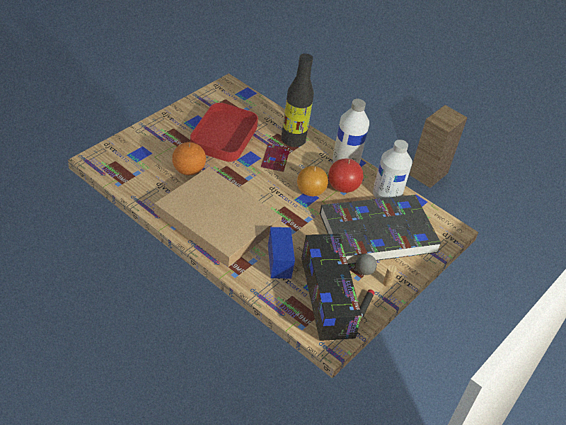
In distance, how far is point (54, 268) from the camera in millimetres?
2716

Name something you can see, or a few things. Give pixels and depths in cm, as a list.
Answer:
- cylinder [390,275]: 156.2 cm
- box [330,287]: 147.4 cm

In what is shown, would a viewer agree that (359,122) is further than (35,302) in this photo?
No

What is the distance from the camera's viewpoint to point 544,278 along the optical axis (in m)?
2.942

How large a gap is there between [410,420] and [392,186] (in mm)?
1023

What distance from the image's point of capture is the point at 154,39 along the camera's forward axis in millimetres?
3764

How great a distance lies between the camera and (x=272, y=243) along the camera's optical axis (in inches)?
61.44

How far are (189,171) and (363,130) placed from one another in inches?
15.59

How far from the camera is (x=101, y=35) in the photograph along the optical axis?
3.735m

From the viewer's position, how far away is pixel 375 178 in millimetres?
1814

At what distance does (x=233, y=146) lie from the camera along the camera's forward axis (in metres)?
1.833

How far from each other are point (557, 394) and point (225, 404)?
1.087 meters

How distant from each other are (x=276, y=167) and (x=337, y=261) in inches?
14.26

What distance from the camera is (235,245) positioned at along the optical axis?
5.179 feet

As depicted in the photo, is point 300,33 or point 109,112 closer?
point 109,112

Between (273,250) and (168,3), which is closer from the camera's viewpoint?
(273,250)

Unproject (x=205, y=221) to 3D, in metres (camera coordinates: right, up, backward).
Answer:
(-0.159, -0.018, -1.616)

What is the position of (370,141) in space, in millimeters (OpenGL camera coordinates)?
(377, 307, -3401)
